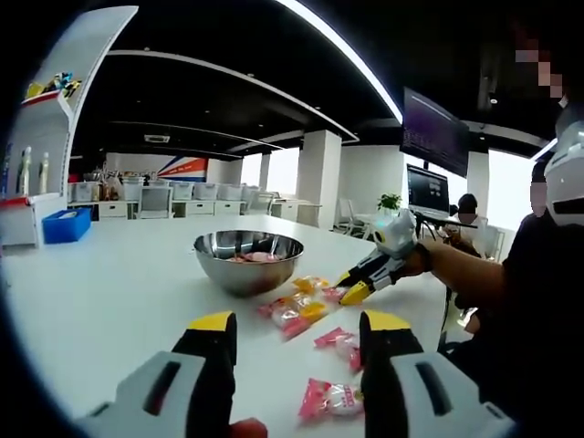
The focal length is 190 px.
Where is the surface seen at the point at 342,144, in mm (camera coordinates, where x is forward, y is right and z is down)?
(5188, 1287, -2270)

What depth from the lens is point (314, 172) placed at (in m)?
4.531

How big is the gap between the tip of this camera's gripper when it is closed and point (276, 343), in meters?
0.137

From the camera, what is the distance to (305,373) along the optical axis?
16.3cm

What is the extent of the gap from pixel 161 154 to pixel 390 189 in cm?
772.7

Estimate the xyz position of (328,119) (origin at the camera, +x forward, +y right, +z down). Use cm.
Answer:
(376.3, 66.9, -224.9)

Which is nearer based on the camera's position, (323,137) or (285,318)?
(285,318)

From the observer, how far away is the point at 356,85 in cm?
248.0

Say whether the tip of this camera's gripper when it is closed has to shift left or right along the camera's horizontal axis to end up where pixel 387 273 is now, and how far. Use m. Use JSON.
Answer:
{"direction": "right", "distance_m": 0.157}

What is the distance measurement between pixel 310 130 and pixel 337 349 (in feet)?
16.876

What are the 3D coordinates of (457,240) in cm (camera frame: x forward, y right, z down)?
(138.1, 153.4, 17.1)

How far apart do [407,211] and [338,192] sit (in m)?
5.134

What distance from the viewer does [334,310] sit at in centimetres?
29.9

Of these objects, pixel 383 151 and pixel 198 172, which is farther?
pixel 198 172

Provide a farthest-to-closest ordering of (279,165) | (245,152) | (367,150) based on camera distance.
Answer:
(245,152), (279,165), (367,150)

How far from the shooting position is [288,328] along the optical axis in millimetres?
227

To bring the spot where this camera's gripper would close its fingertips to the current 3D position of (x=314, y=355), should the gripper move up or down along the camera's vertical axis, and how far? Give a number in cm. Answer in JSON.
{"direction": "down", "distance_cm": 11.1}

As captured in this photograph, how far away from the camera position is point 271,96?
3.080 metres

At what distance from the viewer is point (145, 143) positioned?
4.737 m

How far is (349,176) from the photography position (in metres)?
5.067

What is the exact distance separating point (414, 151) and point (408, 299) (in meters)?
0.740

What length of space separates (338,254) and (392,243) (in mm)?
328

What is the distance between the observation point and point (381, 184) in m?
4.502

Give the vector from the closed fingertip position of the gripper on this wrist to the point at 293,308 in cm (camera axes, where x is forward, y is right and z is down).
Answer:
(14.6, -0.5, 8.0)

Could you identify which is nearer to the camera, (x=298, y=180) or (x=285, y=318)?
(x=285, y=318)

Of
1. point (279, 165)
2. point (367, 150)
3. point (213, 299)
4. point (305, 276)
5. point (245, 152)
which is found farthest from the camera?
point (245, 152)

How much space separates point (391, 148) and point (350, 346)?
5.144m
